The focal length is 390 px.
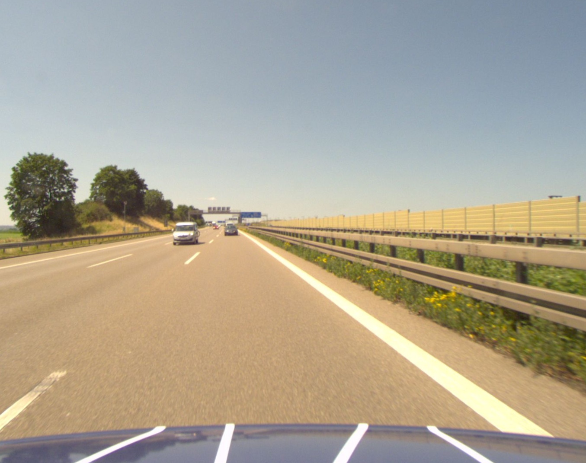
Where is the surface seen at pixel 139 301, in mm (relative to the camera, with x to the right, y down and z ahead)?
(-3440, 1561, 8254)

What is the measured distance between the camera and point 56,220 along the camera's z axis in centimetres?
5201

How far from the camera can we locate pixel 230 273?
1288 cm

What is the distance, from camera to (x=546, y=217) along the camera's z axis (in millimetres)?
39158

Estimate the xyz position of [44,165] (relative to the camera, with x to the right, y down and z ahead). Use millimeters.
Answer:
(-36001, -9530, 51476)

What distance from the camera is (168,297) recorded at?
8.84 metres

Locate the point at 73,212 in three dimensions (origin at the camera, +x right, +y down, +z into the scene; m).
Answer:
(-32.79, -2.83, 53.68)

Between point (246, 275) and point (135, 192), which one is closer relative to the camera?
point (246, 275)

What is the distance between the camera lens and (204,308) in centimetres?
767

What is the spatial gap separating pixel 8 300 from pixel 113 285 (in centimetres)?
264

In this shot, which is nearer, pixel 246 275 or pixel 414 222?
pixel 246 275

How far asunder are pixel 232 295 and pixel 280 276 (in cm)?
324

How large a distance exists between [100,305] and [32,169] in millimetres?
57680

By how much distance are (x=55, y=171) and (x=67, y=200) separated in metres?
4.49

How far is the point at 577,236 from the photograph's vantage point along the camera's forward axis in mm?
36229

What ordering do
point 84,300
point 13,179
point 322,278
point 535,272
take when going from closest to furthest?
point 535,272 < point 84,300 < point 322,278 < point 13,179

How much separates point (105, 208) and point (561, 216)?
204ft

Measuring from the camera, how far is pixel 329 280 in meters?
11.2

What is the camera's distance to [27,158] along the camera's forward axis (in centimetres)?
5150

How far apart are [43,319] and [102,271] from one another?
770 cm

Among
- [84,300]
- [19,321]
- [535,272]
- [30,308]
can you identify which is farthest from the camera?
[84,300]

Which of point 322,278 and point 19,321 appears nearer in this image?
point 19,321

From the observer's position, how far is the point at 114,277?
12243 mm
